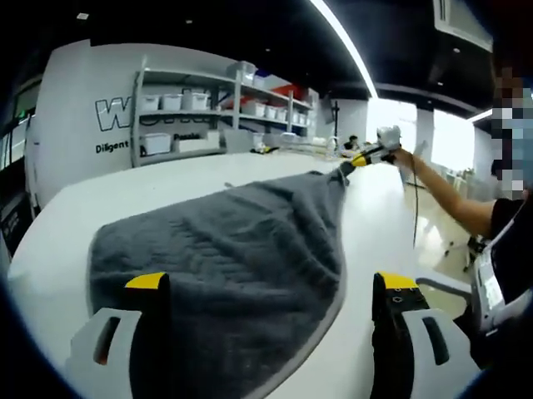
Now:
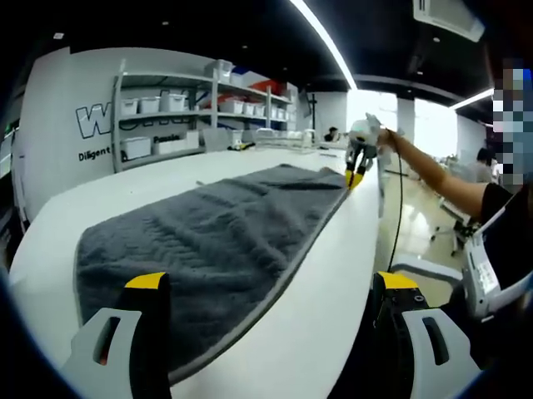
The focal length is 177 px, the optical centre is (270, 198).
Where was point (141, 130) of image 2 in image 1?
[161, 126]
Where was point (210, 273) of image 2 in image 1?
[262, 290]
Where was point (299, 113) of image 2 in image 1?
[320, 119]
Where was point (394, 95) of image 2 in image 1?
[414, 105]
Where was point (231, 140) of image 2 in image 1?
[253, 142]
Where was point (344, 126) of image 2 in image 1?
[364, 135]
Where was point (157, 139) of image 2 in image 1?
[178, 136]
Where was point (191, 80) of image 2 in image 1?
[214, 80]
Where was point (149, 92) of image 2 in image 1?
[170, 89]
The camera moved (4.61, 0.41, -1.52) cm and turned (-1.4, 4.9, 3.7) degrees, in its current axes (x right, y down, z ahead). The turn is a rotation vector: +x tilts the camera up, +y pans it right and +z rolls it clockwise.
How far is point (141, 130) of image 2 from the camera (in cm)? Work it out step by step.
Match in image 1: (161, 126)
Lens distortion: too large to triangulate
Depth by eye ≈ 200.0 cm
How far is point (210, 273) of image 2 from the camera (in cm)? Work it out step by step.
Match in image 1: (262, 290)
Lens distortion: too large to triangulate
Depth by eye ≈ 16.2 cm
